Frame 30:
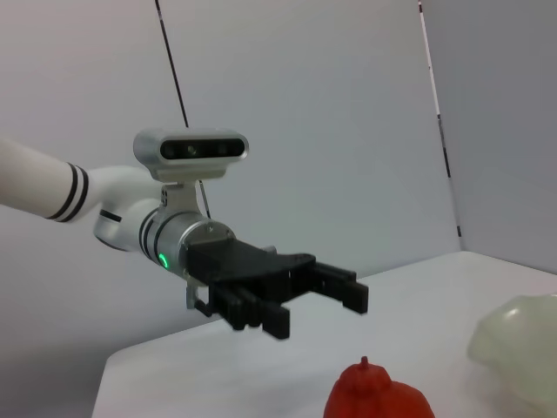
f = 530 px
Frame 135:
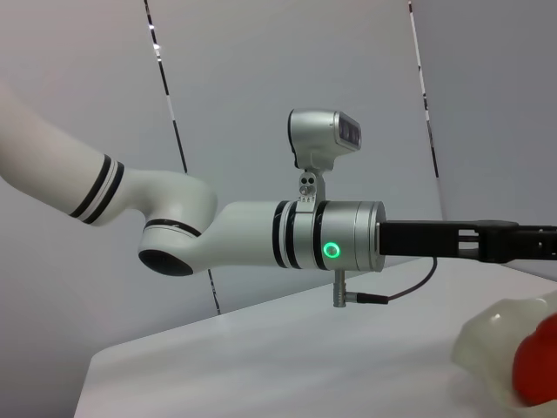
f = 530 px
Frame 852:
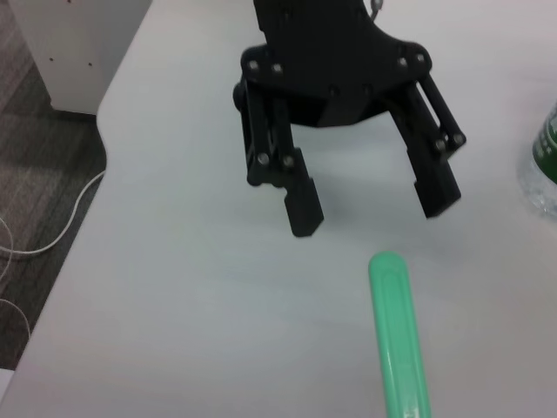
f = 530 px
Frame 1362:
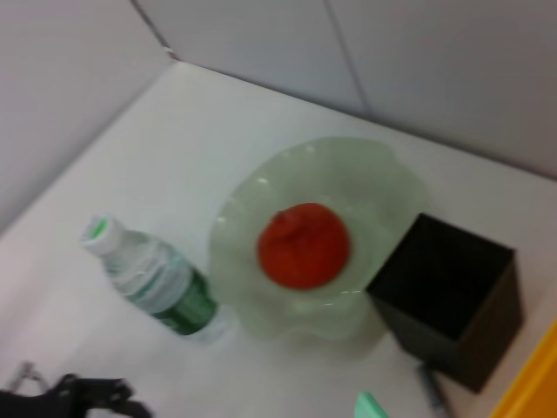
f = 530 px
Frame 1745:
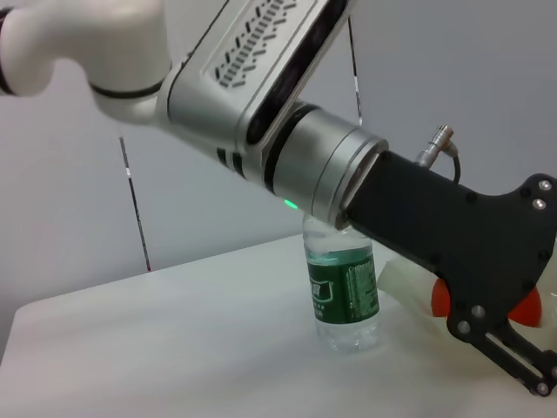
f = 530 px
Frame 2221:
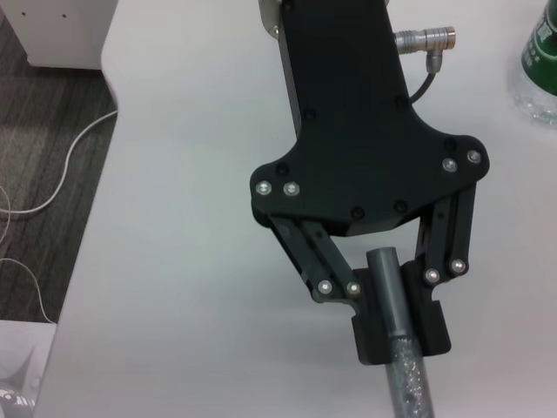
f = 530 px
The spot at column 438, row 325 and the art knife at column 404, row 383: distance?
0.022 metres.
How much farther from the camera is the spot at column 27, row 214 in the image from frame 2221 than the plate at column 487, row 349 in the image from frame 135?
0.742 metres.
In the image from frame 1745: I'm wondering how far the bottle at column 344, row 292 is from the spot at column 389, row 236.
0.162 metres.
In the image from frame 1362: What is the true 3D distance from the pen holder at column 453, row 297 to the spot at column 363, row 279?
0.083 metres.
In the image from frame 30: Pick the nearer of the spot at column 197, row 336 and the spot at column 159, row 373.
The spot at column 159, row 373.
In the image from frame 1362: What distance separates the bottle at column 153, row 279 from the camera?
0.446 metres.
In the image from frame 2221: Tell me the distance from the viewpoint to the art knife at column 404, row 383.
0.172 metres.
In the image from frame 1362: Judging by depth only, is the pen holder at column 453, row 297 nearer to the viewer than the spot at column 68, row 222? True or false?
True.
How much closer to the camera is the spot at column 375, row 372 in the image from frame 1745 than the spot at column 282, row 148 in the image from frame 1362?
0.218 metres.
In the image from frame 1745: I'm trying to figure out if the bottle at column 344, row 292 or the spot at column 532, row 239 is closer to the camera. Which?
The spot at column 532, row 239.
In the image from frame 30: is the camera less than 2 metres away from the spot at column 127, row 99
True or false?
True.
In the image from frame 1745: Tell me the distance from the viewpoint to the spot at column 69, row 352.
0.563 metres.
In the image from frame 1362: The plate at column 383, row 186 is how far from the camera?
0.505 metres.
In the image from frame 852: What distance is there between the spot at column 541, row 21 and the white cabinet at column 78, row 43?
1.020 metres.
